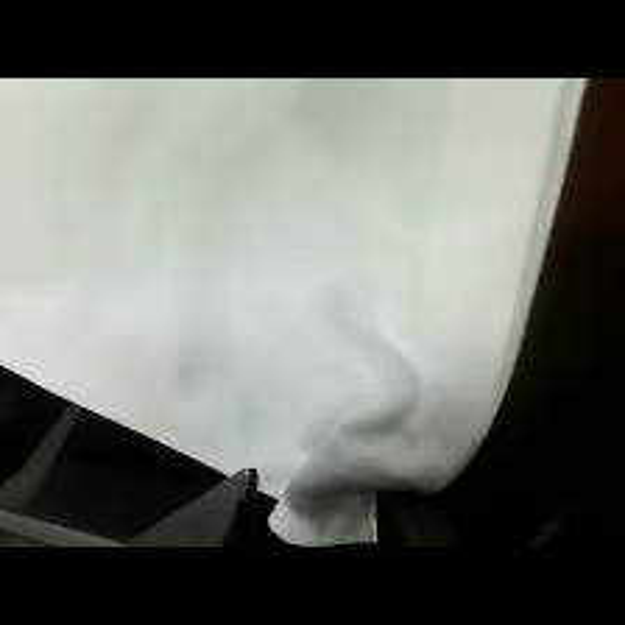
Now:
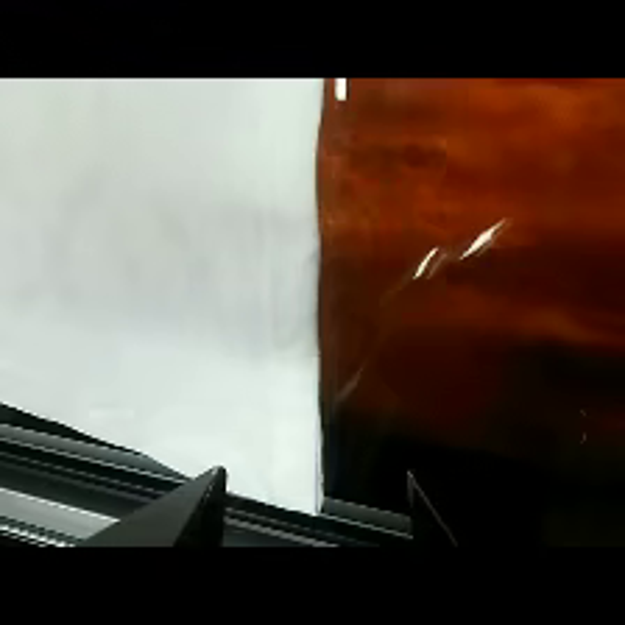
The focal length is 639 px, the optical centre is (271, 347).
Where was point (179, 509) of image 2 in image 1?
on the gripper
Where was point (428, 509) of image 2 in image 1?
on the gripper
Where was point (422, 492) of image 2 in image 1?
on the gripper
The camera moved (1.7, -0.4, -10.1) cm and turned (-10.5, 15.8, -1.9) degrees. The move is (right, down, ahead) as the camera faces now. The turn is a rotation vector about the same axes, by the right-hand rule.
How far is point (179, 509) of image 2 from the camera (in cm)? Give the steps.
In image 1: it moves with the camera, so can't triangulate
Depth by eye ≈ 13.3 cm
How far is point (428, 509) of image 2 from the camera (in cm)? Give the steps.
In image 1: it moves with the camera, so can't triangulate
Depth by eye ≈ 13.9 cm
